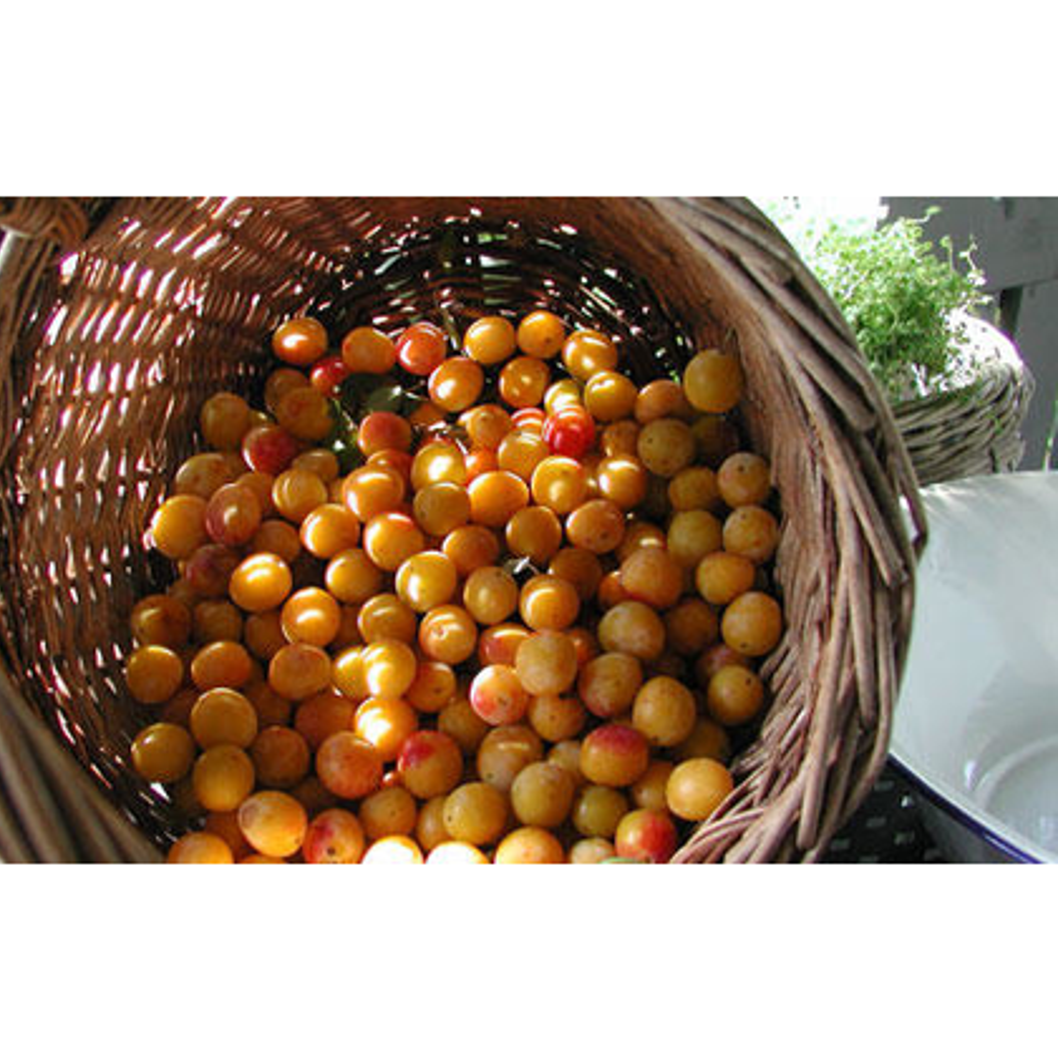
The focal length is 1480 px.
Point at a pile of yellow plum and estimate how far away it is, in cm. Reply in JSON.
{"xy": [459, 603], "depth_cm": 71.2}
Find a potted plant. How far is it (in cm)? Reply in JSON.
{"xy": [923, 338], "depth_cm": 86.3}
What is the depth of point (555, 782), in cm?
62.4
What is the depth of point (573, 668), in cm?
65.1
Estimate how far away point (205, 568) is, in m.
0.726
